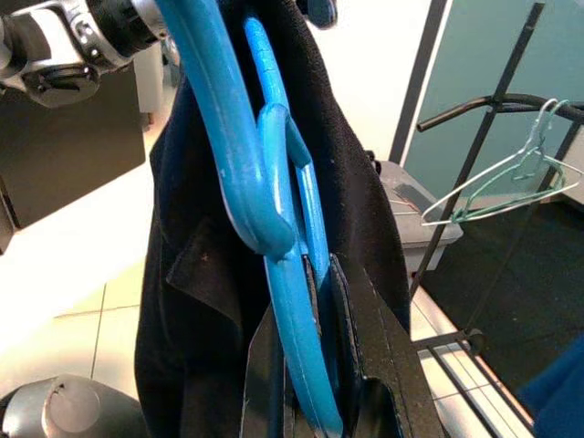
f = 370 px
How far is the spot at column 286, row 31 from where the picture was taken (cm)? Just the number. 10.0
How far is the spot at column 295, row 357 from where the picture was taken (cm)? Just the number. 6.6
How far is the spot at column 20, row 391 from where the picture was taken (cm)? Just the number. 35.4
